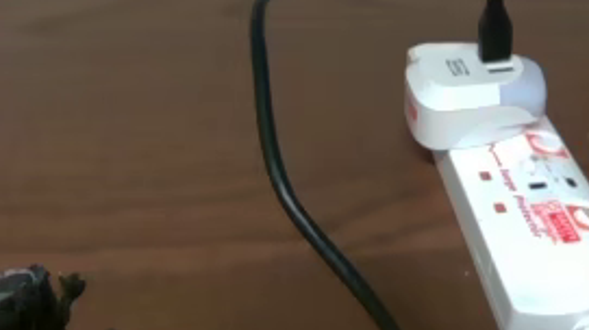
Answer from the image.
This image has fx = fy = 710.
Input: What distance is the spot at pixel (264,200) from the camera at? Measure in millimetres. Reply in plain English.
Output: The spot at pixel (264,200) sits 369 millimetres from the camera.
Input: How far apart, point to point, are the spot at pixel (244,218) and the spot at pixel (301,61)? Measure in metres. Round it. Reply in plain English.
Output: The spot at pixel (244,218) and the spot at pixel (301,61) are 0.15 metres apart.
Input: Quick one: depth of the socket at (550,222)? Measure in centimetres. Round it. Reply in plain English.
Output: Measured from the camera, the socket at (550,222) is 30 centimetres away.
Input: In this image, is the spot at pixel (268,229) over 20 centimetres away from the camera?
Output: Yes
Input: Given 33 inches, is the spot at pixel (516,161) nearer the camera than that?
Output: Yes
